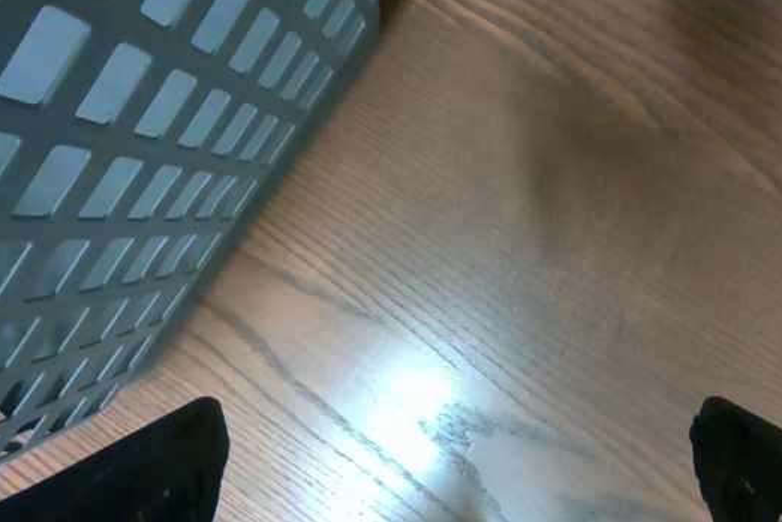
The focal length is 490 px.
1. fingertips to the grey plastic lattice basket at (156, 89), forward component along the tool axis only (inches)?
3.9 in
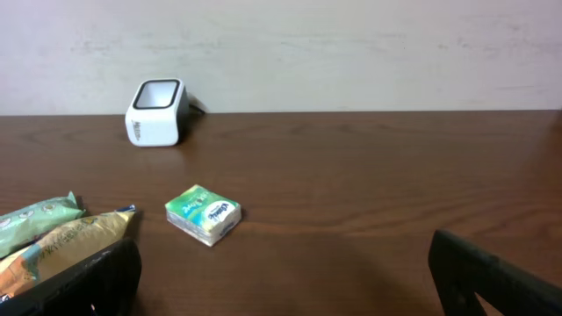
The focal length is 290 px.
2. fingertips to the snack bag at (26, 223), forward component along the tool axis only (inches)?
6.5 in
